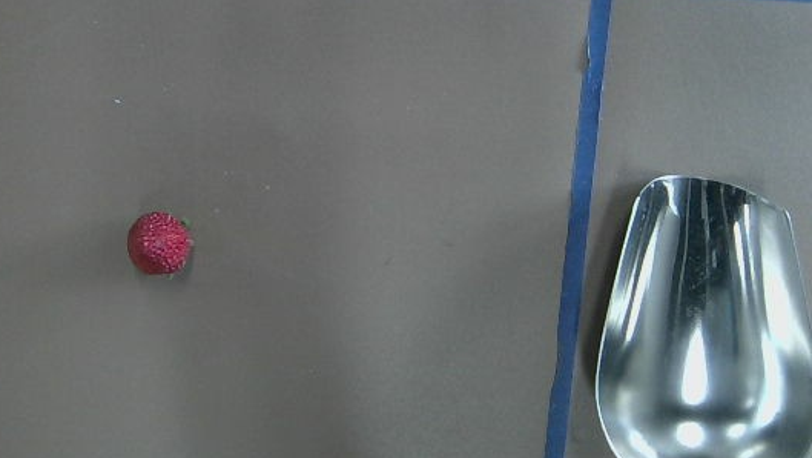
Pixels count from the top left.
required jaw opening for the strawberry = 3.0 cm
the metal scoop depth from viewpoint = 33.8 cm
